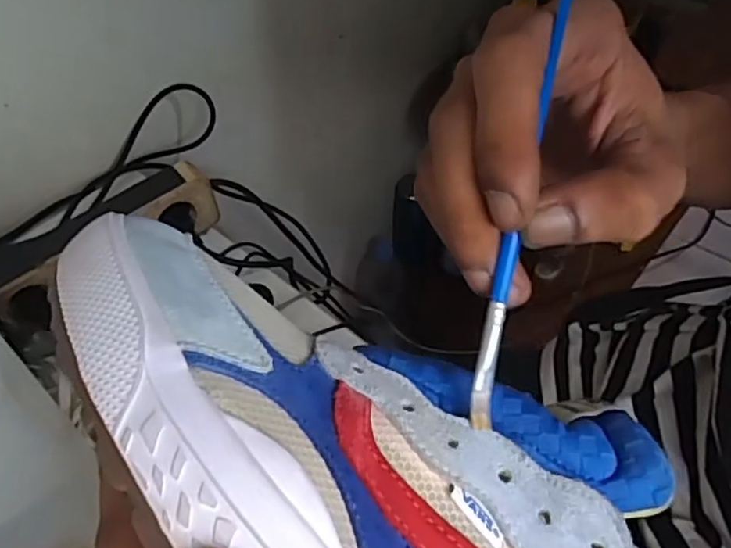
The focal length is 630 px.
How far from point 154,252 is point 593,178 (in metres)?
0.135

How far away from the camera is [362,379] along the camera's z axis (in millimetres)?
198

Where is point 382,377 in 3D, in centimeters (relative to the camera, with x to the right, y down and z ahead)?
(0.5, 3.2, 20.4)

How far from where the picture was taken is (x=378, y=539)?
0.547ft

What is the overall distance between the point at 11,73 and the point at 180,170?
0.176 m

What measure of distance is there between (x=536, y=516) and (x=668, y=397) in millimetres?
314

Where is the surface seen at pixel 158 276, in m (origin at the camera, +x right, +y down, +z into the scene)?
(-0.062, 0.000, 0.187)

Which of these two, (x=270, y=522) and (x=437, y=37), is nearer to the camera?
(x=270, y=522)

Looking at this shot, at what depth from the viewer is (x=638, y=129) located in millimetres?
204

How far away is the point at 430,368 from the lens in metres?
0.216

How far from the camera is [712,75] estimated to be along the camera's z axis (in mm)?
1185

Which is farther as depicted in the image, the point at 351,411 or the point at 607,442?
the point at 607,442

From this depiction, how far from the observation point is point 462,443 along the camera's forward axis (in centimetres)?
19.6

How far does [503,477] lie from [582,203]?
85 mm

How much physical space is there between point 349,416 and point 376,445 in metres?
0.011

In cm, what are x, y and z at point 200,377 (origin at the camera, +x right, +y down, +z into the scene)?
(-4.4, 2.7, 16.8)

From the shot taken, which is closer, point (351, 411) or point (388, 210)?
point (351, 411)

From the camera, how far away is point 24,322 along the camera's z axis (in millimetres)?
499

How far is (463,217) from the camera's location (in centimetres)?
18.8

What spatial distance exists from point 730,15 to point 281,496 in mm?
1293

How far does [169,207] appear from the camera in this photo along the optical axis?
20.89 inches

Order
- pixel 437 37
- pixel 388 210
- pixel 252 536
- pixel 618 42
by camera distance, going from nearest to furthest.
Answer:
pixel 252 536
pixel 618 42
pixel 437 37
pixel 388 210

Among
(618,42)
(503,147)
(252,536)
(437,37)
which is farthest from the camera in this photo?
(437,37)
